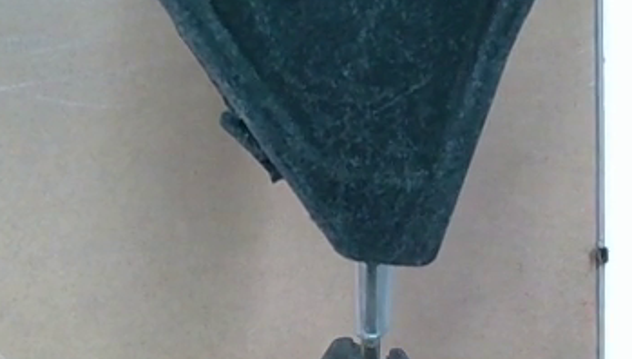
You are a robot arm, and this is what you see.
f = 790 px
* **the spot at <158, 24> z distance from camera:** 22.0 centimeters
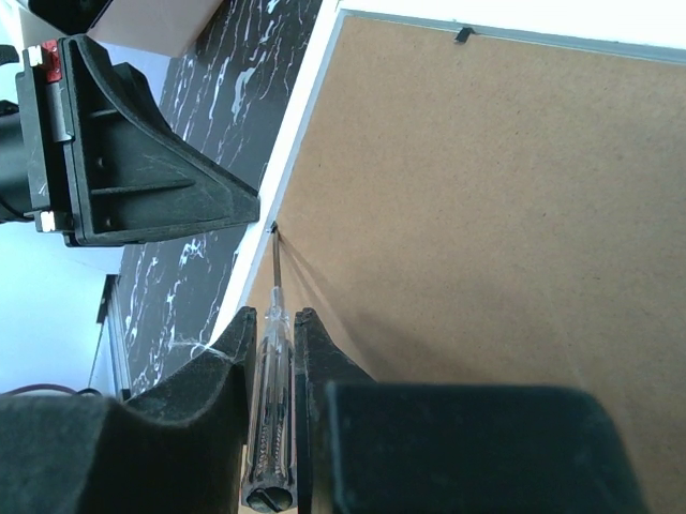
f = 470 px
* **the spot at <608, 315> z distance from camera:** 9.8 centimeters
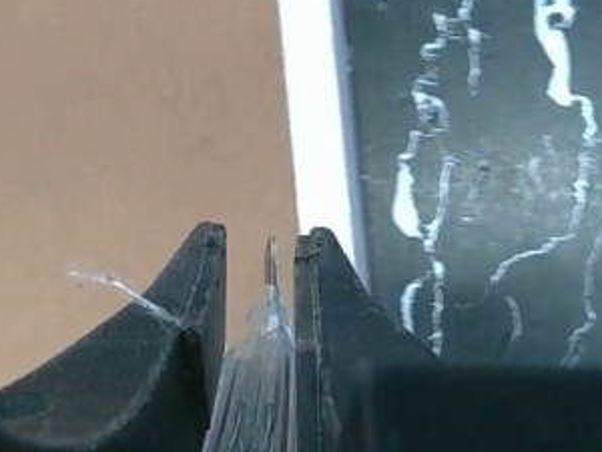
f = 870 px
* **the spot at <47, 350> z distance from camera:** 33.7 centimeters
